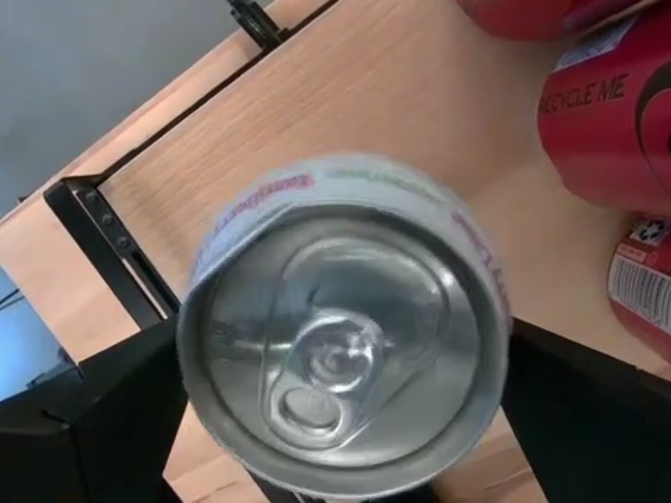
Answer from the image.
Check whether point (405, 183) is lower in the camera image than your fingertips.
No.
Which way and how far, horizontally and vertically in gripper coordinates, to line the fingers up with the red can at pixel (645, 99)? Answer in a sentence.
It's 6.9 cm to the right and 5.4 cm up in the gripper's frame.
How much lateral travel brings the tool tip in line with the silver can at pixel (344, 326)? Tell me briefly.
About 0.3 cm to the left, I think.
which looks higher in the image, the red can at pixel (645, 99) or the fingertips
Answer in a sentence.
The red can at pixel (645, 99) is higher in the image.
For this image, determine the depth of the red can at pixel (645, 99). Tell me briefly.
Maybe 10.5 cm.
